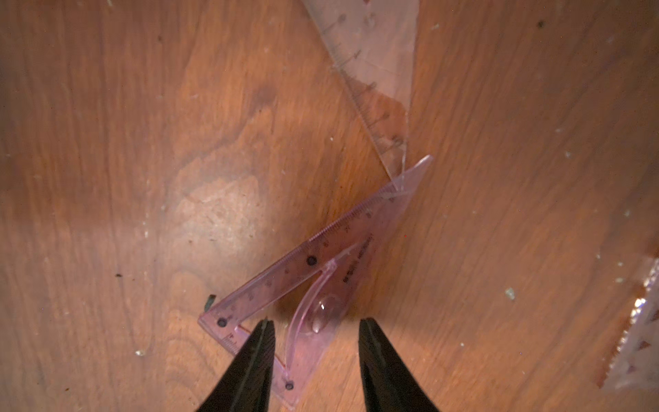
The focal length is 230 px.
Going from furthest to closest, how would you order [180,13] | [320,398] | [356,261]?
[320,398] > [356,261] > [180,13]

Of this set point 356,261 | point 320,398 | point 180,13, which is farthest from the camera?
point 320,398

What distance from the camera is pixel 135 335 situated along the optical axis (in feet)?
0.351

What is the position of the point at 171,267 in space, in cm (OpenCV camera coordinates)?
(-6.3, 2.5, 9.7)

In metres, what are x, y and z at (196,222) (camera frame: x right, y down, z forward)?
(-0.050, 0.007, 0.092)

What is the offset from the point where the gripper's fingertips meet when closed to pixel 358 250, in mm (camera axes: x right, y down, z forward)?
(15, -32, 2)

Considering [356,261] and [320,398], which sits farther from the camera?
[320,398]

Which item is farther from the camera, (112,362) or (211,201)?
(112,362)

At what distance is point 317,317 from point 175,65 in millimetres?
106

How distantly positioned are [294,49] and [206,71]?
0.030m

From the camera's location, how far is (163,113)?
3.15 inches

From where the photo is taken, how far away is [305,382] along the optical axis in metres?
0.118

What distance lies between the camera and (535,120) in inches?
3.30

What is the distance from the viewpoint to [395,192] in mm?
90

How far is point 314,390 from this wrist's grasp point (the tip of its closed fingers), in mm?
47

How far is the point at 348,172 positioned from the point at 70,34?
0.099 metres

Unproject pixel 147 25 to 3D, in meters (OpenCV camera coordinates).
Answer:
(-0.055, -0.052, 0.073)

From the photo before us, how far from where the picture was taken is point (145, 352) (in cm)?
11.0

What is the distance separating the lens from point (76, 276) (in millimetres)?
97

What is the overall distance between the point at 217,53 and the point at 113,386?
15.5cm

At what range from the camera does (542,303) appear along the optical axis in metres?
0.108

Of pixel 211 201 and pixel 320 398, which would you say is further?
pixel 320 398

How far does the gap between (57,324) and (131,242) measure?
0.188 feet

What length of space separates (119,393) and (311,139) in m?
0.153

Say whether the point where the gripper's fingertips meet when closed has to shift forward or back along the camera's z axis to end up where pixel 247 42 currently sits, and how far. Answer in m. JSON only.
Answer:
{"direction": "back", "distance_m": 0.021}

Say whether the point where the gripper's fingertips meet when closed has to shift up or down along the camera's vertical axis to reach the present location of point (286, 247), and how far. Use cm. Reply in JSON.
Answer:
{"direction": "up", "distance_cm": 3.4}

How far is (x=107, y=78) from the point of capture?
0.077 metres
